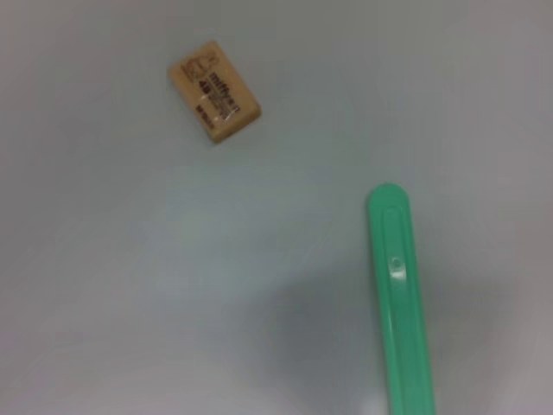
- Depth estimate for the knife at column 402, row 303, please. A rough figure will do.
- Its depth is about 8 in.
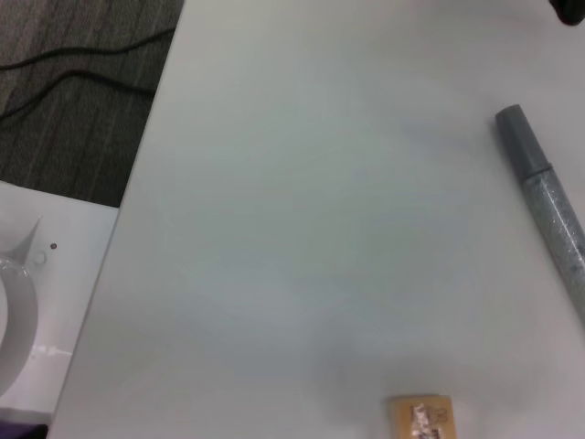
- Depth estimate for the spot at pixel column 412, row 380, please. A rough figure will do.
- Its depth is about 9 in.
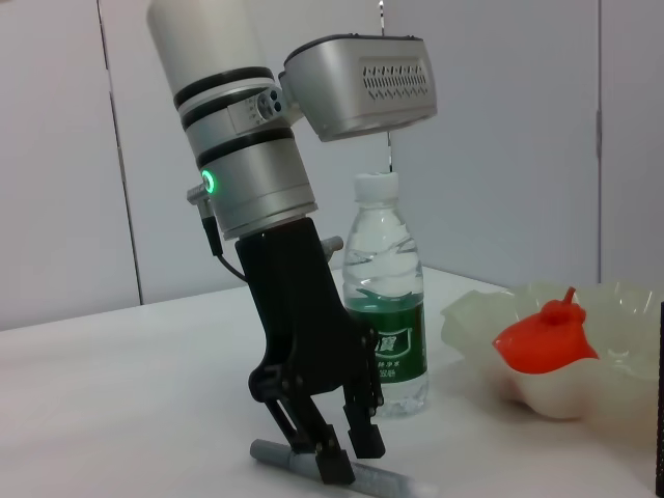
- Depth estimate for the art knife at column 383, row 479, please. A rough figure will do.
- Its depth is about 15 in.
